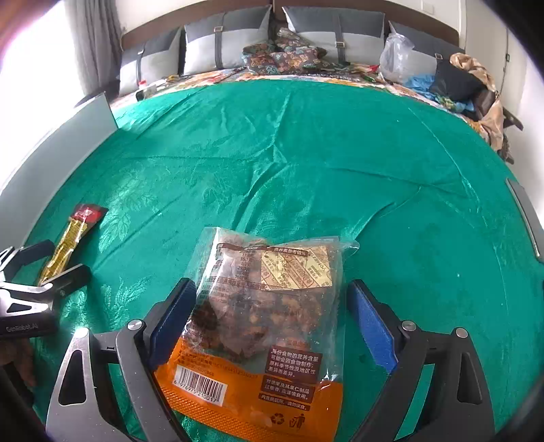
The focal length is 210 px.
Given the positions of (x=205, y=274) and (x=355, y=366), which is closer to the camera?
(x=355, y=366)

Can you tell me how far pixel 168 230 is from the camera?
152mm

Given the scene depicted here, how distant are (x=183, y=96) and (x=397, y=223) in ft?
1.647

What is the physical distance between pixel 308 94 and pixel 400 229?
1.038 feet

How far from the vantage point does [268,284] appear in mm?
98

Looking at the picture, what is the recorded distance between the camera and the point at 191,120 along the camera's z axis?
0.937ft

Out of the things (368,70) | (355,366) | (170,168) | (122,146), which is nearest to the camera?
(355,366)

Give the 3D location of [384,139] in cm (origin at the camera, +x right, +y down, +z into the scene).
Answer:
(14.4, -10.7, 21.8)

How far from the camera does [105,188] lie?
20.1cm

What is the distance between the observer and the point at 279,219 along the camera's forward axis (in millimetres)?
151

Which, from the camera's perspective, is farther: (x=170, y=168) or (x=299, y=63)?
(x=299, y=63)

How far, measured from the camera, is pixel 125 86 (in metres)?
1.007

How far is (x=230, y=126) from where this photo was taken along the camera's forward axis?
0.253 m

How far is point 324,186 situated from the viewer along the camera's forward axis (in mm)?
170

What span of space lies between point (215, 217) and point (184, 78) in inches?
48.81

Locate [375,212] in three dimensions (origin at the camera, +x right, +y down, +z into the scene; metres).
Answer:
(0.082, -0.010, 0.149)

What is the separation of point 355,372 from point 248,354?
0.192 feet
